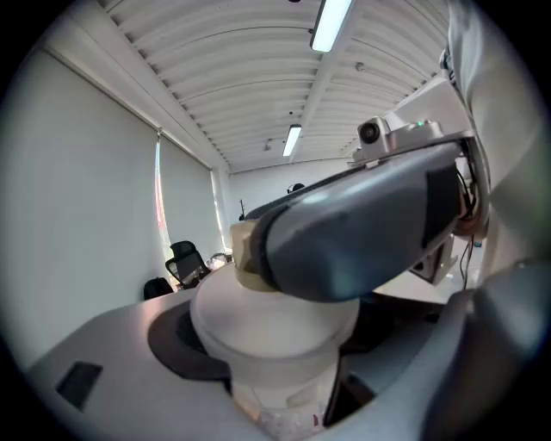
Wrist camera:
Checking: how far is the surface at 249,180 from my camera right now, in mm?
4159 mm

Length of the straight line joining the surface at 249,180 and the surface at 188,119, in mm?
2683 mm

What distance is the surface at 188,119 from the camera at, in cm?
155.0 cm

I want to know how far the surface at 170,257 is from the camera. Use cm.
134.1 cm

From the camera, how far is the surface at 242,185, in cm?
413.8 cm

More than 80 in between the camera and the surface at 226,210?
Yes

